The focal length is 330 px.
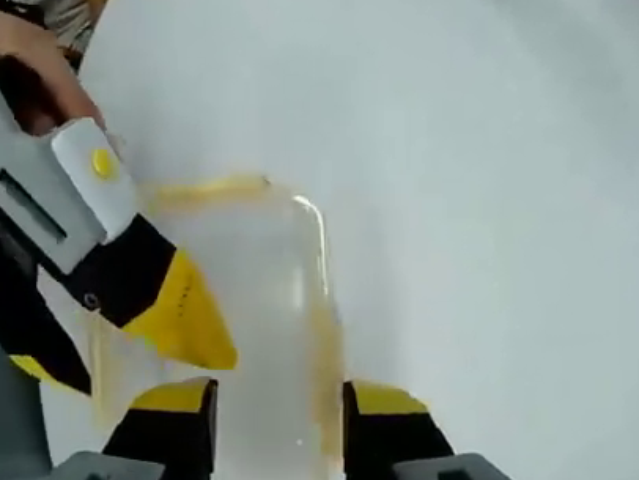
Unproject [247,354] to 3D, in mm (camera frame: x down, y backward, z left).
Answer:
(72, -195, 43)

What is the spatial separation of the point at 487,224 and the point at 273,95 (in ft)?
0.608

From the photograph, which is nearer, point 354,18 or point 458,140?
point 458,140

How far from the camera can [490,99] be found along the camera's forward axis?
23.8 centimetres

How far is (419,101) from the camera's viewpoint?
9.34 inches

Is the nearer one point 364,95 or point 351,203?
point 351,203

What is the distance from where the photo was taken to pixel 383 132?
0.757ft

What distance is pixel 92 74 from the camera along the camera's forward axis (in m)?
0.269

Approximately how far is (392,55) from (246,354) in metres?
0.259

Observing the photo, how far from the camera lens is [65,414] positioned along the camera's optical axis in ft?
0.598

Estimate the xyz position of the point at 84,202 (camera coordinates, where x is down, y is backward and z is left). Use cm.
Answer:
(-0.9, -6.4, 5.5)

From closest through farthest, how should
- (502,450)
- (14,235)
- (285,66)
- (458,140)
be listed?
1. (14,235)
2. (502,450)
3. (458,140)
4. (285,66)

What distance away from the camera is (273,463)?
17.7 cm

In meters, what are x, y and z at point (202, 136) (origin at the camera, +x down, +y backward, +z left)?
(-0.080, -0.236, 0.088)

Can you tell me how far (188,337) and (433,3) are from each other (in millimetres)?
368

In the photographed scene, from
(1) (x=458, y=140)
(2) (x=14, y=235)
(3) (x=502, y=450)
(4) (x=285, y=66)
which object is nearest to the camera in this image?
(2) (x=14, y=235)

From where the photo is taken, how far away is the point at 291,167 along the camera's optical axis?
0.225 metres

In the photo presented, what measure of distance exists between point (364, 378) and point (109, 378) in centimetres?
17.8

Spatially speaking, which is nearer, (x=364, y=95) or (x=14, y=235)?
(x=14, y=235)

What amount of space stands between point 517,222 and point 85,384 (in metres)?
0.278

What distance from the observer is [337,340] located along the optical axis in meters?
0.196

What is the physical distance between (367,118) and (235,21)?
0.174 metres

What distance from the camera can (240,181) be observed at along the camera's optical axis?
0.736 ft
